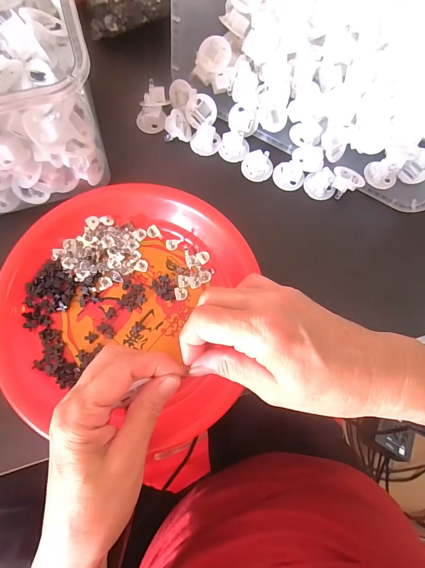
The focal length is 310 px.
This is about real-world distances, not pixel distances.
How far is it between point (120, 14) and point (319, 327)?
405 millimetres

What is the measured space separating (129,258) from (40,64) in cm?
15.9

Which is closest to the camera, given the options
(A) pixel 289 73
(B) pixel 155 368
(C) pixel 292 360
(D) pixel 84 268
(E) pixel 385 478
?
(C) pixel 292 360

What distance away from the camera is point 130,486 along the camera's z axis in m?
0.183

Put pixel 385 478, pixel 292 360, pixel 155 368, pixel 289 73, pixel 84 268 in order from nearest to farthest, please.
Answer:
1. pixel 292 360
2. pixel 155 368
3. pixel 84 268
4. pixel 289 73
5. pixel 385 478

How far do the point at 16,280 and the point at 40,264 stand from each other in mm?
24

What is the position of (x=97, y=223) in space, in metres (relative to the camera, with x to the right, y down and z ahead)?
(-0.111, -0.058, 0.301)

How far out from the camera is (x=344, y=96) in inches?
12.68

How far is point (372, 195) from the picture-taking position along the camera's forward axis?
32.4 cm

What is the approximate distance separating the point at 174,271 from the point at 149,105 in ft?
0.605

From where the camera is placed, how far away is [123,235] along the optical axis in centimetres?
30.8

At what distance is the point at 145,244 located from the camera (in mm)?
309

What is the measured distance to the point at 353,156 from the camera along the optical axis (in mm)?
330

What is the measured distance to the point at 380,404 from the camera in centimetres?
17.2

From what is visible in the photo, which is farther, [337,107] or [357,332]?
[337,107]

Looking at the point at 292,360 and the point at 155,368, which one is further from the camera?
the point at 155,368

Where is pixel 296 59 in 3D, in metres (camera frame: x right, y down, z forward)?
(0.085, -0.226, 0.315)

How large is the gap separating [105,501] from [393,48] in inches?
16.69

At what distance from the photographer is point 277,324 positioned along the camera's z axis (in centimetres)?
16.7

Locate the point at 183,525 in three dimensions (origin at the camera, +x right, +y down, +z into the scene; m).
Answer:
(-0.030, 0.248, 0.321)

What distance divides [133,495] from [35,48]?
30.3cm

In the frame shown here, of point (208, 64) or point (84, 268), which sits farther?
point (208, 64)

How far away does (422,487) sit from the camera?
638mm
